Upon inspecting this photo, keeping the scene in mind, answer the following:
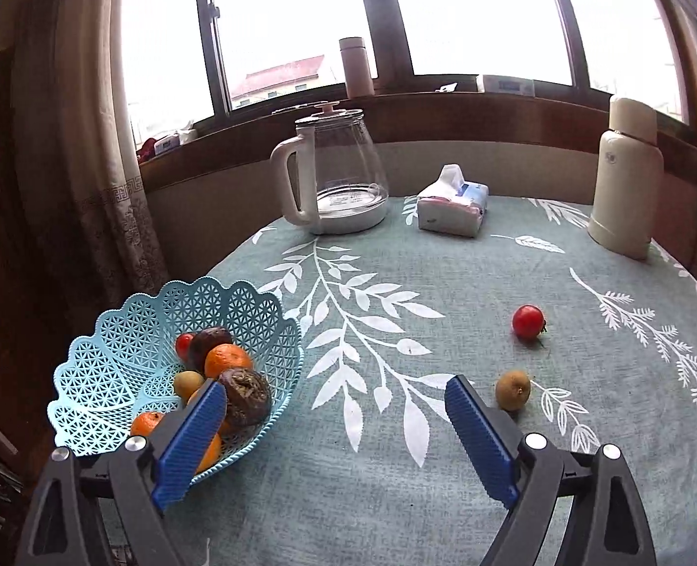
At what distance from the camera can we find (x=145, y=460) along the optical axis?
0.056 m

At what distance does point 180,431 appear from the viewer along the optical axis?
7.1 centimetres

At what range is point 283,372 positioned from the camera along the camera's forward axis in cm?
20.9

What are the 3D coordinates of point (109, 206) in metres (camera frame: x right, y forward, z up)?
(-0.771, 0.731, 0.264)

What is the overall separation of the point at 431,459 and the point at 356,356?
0.107 m

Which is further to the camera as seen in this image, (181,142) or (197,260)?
(197,260)

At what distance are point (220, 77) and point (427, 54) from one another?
2.007ft

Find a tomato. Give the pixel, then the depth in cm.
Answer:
(528,320), 22.4 cm

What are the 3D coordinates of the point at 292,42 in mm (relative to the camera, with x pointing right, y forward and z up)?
(-151, 660, 705)

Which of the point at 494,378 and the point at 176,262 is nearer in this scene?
the point at 494,378

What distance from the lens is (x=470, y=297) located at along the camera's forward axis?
28.8 centimetres

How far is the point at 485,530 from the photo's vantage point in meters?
0.109

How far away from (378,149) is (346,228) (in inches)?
11.68

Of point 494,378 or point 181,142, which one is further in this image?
point 181,142

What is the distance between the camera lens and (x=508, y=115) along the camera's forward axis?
20.67 inches

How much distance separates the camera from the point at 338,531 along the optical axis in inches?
4.86

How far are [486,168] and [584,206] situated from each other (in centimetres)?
23.8

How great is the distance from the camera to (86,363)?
7.29 inches
